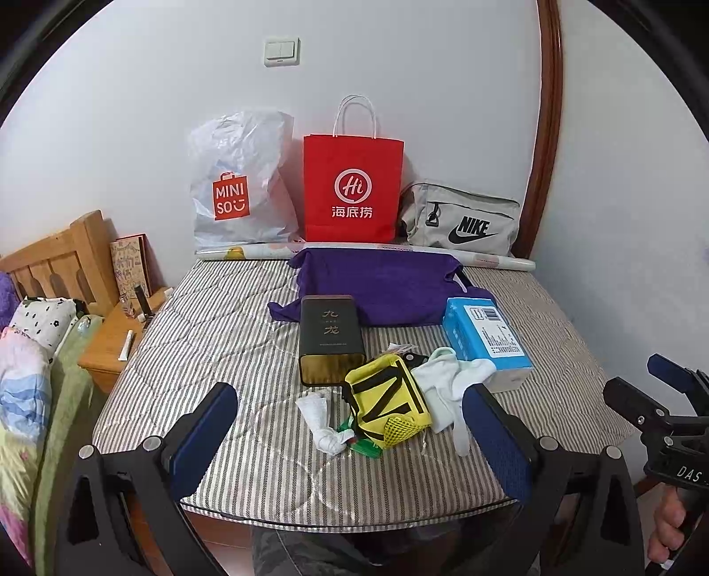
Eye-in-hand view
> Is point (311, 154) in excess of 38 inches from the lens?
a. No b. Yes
a
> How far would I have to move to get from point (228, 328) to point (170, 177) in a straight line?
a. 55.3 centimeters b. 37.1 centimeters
a
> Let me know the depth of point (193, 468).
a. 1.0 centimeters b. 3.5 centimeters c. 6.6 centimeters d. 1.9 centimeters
c
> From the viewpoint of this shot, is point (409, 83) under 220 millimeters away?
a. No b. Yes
a
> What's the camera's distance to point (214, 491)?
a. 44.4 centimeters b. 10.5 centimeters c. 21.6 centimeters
c
